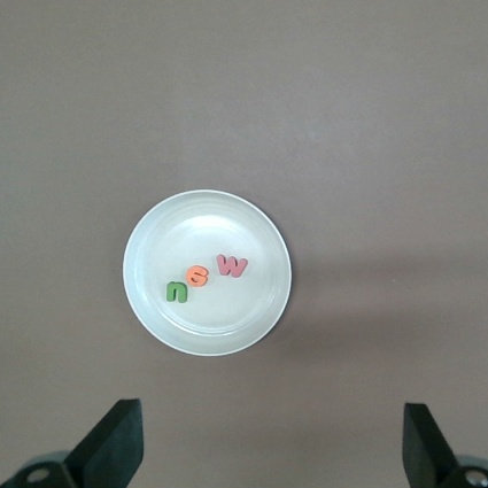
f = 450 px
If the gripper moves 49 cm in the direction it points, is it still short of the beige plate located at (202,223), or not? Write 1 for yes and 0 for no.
0
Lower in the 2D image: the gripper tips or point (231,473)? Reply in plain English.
Point (231,473) is lower in the 2D image.
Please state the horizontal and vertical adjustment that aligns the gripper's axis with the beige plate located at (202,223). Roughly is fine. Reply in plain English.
The sideways and vertical offset from the gripper's axis to the beige plate located at (202,223) is 0.11 m left and 0.05 m up.
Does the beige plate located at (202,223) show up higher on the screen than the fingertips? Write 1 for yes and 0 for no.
1.
